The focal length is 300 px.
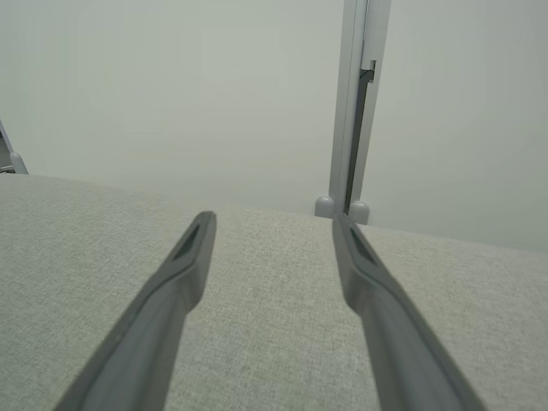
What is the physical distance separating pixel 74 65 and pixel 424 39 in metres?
0.721

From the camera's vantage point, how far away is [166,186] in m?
0.749

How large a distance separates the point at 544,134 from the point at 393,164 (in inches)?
8.88

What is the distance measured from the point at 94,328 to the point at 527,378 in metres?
0.267

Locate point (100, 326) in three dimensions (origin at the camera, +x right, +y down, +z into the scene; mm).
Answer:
(-115, 80, 192)

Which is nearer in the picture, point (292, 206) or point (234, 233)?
point (234, 233)

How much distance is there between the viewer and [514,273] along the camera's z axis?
0.821 ft

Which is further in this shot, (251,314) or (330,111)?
(330,111)

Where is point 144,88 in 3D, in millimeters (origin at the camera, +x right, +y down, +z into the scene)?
(-277, -252, 629)

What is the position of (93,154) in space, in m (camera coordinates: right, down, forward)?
(-0.483, -0.137, 0.783)

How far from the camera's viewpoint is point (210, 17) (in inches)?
20.22

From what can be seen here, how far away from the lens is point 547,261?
27.3 cm

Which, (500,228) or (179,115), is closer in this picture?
(500,228)

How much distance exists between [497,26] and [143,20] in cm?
59.3

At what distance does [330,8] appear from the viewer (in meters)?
0.450

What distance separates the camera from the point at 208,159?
0.665 m

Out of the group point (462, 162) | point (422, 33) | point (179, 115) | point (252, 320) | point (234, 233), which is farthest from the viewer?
point (179, 115)

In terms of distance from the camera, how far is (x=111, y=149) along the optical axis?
0.752 metres

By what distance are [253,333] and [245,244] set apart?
0.330 feet

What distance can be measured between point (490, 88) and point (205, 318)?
1.657 feet

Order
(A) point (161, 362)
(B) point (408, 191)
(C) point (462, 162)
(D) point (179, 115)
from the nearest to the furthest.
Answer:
1. (A) point (161, 362)
2. (C) point (462, 162)
3. (B) point (408, 191)
4. (D) point (179, 115)

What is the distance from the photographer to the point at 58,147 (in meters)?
0.817

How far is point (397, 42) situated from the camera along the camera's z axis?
0.444m
